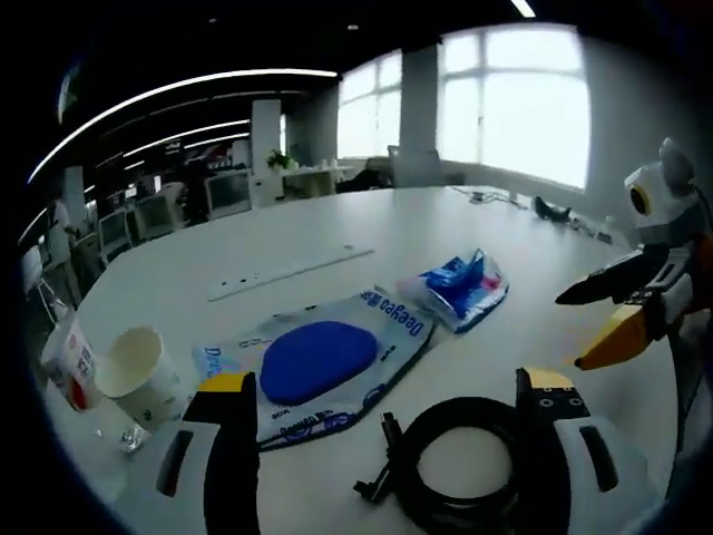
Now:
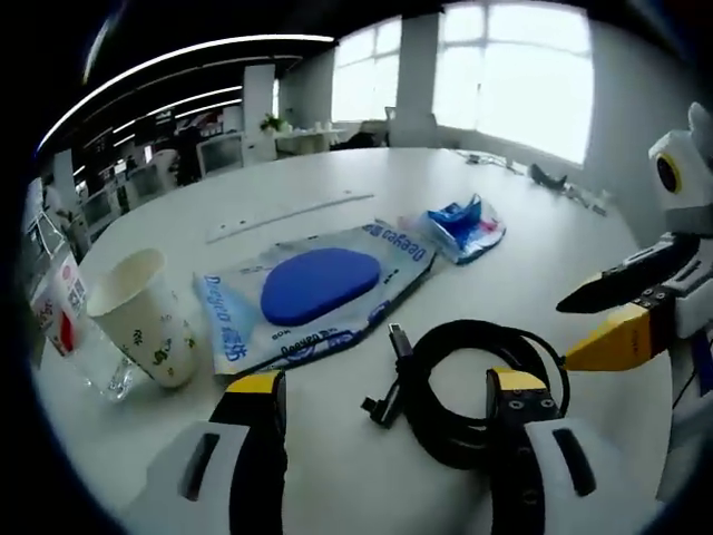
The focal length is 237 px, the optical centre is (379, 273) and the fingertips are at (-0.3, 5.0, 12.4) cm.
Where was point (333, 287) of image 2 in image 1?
[330, 365]
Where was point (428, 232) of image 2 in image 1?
[426, 301]
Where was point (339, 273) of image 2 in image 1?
[335, 351]
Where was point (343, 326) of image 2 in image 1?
[339, 408]
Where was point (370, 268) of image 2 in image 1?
[366, 345]
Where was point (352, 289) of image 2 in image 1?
[349, 368]
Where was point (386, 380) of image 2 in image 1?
[378, 461]
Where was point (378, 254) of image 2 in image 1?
[375, 328]
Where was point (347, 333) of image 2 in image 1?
[342, 415]
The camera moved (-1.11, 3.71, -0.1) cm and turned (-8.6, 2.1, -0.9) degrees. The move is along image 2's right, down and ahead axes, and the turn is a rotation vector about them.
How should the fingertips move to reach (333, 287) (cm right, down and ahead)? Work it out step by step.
Match in image 1: (330, 365)
Lens distortion: too large to triangulate
Estimated depth ≈ 19.0 cm
Right of the camera = (x - centre x) * depth / focal length = (333 - 379) * 19.0 / 237 = -3.7 cm
Down from the camera = (y - centre y) * depth / focal length = (287 - 273) * 19.0 / 237 = 1.1 cm
Offset = (right, down, depth) - fingertips = (-3.7, 1.1, 19.0) - (-0.3, 5.0, 12.4) = (-3.4, -3.9, 6.6) cm
Between the fingers? no
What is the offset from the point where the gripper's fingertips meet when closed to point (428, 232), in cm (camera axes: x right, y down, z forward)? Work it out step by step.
Match in image 1: (426, 301)
Lens distortion: small
Corrected for the turn = (426, 301) rotated by (8.6, -2.1, 0.9) degrees = (417, 266)
Shift in y = 266 - 232 = 34 px
Pixels from centre = 266 - 273 = -7 px
Depth = (focal length * move down - pixels from centre * move ahead) / shift = (237 * 3.71 - (-7) * (-0.1)) / 34 = (879.27 - 0.7) / 34 = 878.57 / 34 = 25.8 cm
Right of the camera ≈ 5.5 cm
Down from the camera ≈ -4.5 cm
Offset = (right, down, depth) - fingertips = (5.5, -4.5, 25.8) - (-0.3, 5.0, 12.4) = (5.8, -9.5, 13.4) cm
Between the fingers? no
